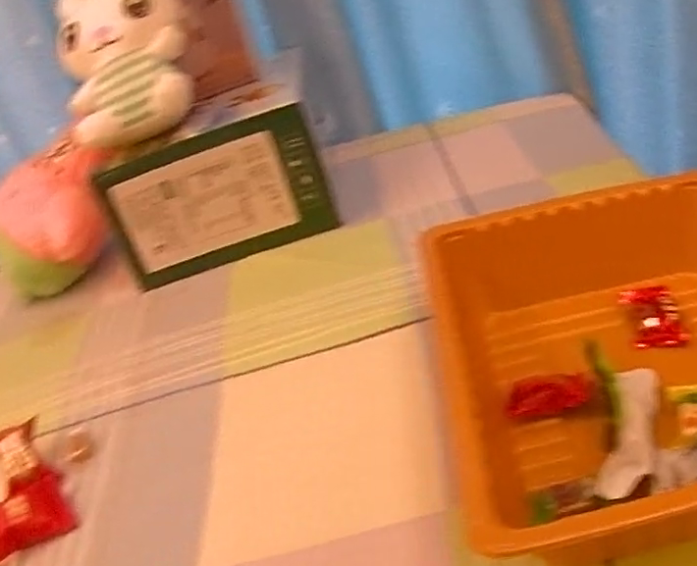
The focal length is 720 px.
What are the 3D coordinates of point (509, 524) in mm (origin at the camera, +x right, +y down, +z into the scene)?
(68, 101, 295)

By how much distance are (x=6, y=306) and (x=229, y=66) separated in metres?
0.367

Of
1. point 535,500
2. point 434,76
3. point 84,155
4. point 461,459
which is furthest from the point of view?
point 434,76

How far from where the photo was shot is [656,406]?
1.192 ft

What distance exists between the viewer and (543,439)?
1.277 ft

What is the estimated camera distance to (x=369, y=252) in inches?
24.55

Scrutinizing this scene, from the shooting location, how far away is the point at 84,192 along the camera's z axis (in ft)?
2.413

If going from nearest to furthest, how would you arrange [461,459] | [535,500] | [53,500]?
[461,459]
[535,500]
[53,500]

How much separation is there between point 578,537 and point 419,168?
531mm

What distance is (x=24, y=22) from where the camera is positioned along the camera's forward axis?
3.139 ft

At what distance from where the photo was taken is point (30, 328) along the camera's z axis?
0.720 meters

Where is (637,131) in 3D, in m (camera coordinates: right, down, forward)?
(0.372, -0.213, 0.912)

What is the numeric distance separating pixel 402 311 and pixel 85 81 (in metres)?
0.380

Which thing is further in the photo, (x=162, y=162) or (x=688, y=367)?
(x=162, y=162)

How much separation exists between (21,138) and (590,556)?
3.450 feet

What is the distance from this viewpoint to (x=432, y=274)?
1.472 ft

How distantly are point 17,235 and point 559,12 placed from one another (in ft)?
2.055

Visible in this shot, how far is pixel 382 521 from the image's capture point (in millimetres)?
379

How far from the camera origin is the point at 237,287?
2.101 feet

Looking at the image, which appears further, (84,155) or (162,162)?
(84,155)

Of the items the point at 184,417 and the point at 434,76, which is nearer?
the point at 184,417

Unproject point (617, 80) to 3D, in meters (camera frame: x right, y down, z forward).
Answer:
(0.329, -0.268, 0.870)

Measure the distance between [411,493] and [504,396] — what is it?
8.3 centimetres
